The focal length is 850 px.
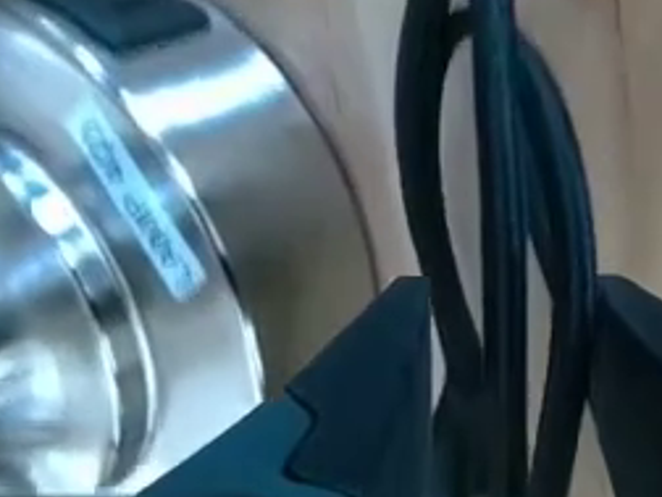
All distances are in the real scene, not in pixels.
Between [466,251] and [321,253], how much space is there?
0.03 meters

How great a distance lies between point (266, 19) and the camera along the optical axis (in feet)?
0.49

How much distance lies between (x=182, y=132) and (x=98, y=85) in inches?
0.57

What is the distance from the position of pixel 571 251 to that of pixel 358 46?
0.06m

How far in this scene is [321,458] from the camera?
0.213 feet

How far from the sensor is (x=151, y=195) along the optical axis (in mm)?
136

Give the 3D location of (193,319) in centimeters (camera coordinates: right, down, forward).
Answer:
(-2.1, 1.1, 14.0)

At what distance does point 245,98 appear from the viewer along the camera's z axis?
0.14 meters

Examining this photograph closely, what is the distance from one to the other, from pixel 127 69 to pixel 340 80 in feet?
0.11

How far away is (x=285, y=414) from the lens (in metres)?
0.07

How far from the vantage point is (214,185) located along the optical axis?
13.6 centimetres

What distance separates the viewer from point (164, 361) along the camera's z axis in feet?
0.48

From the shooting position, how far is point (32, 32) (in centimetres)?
13.9

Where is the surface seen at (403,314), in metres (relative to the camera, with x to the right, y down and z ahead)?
(0.008, 0.007, 0.095)

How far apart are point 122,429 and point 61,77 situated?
6.0 cm

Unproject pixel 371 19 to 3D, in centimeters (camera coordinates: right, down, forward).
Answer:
(0.7, -3.7, 13.7)

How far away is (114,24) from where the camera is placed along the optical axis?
0.14 metres
